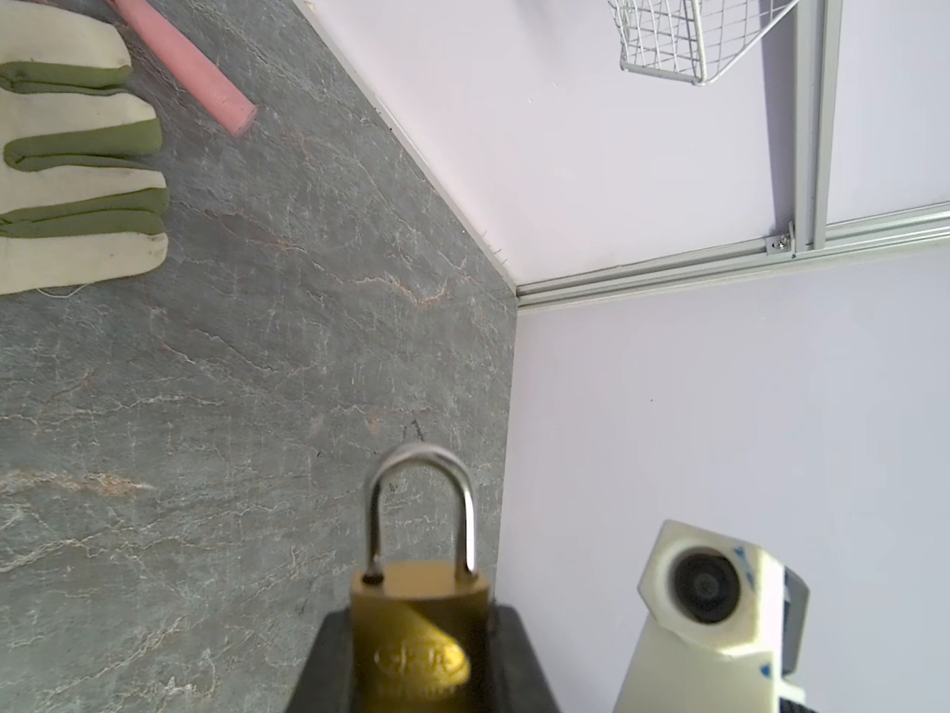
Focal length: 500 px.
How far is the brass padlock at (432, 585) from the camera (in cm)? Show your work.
Physical size: about 2.4 cm
Edge pixels: (352, 585), (489, 585)
Size in the image = 489 - 352 = 137 px
Distance from the camera = focal length * physical size / size in the image = 500 * 2.4 / 137 = 8.8 cm
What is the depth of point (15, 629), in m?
0.25
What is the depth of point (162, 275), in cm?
32.8
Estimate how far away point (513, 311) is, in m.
0.81
